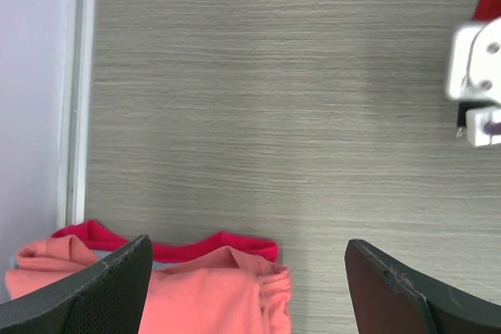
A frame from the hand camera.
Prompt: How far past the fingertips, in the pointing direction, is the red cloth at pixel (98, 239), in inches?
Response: Still 5.3 inches.

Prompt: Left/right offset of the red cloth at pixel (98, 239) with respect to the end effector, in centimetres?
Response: Should be 16.0 centimetres to the left.

